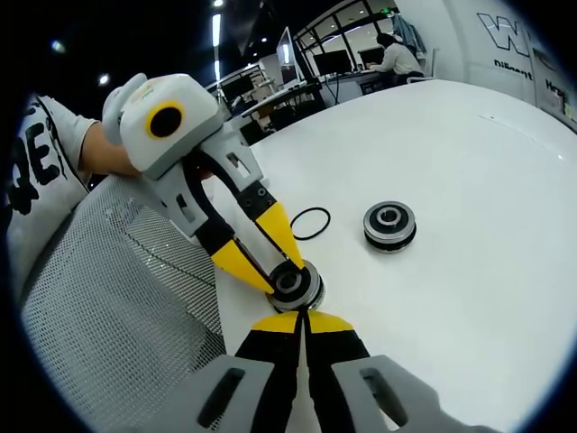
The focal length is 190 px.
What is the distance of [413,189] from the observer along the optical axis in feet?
0.55

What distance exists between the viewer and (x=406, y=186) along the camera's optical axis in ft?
0.57

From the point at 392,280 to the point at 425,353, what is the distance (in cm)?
5.8

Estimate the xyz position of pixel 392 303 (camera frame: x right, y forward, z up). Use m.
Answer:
(0.062, 0.105, -0.054)

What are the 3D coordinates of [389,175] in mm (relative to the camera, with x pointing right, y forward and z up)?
(107, 199, 54)

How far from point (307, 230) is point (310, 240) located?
15mm

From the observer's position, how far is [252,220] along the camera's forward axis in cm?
12.6

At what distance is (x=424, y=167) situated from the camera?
7.24 inches

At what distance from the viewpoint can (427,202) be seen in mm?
149

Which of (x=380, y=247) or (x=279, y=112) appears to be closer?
(x=380, y=247)

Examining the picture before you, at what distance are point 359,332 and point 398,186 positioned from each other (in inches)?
5.87

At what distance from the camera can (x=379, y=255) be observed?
13.6 cm

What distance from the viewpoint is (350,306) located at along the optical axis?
0.12 m

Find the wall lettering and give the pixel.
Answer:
(509,37)

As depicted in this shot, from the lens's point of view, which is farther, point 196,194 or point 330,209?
point 330,209

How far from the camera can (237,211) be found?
277 millimetres

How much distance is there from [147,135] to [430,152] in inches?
11.47

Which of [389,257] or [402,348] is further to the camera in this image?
[389,257]
